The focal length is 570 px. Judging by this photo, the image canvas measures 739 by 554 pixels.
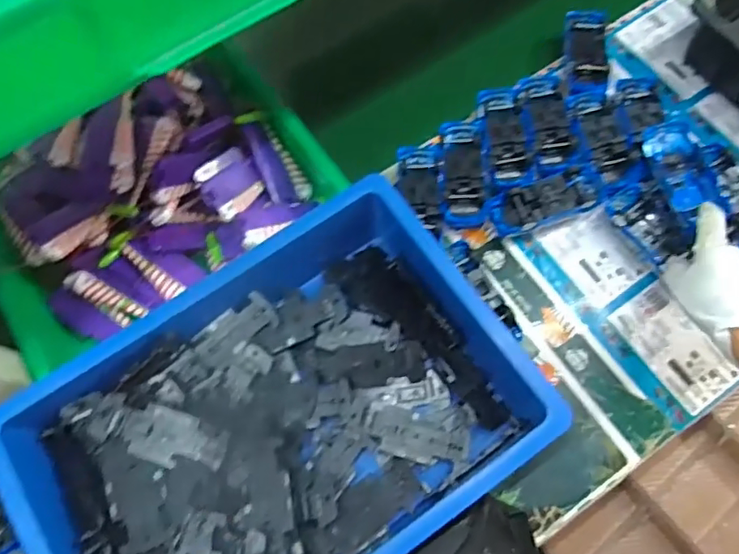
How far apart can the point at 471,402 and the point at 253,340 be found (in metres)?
0.241

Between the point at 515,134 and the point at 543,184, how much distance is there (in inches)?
2.95

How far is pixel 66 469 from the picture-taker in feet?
1.823

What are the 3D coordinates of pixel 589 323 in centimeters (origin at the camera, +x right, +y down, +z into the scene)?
(25.0, 5.3, 63.7)

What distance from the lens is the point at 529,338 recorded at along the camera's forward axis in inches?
24.95

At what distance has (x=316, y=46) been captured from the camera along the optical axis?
4.620 ft

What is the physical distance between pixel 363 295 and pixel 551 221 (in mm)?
238

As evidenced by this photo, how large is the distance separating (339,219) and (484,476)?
0.305 m

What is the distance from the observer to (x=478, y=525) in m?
0.529

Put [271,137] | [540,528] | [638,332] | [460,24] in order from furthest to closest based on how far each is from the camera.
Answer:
1. [460,24]
2. [271,137]
3. [638,332]
4. [540,528]

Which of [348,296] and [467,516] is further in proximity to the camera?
[348,296]

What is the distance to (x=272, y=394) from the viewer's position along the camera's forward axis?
1.971 feet

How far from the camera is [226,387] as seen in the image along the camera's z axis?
1.943ft

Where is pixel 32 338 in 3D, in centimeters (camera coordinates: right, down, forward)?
(-34.3, 6.2, 59.7)

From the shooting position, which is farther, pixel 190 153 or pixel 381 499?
pixel 190 153

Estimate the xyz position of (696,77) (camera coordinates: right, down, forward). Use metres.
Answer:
(0.434, -0.265, 0.736)

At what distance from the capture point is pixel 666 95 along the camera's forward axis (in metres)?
0.721

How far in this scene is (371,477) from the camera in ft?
1.908

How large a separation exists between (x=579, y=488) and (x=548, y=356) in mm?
139

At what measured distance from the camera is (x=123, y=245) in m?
0.658

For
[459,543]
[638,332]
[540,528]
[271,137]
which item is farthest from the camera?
[271,137]

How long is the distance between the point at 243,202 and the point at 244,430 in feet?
0.826

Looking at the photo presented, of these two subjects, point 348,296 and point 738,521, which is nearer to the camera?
point 348,296
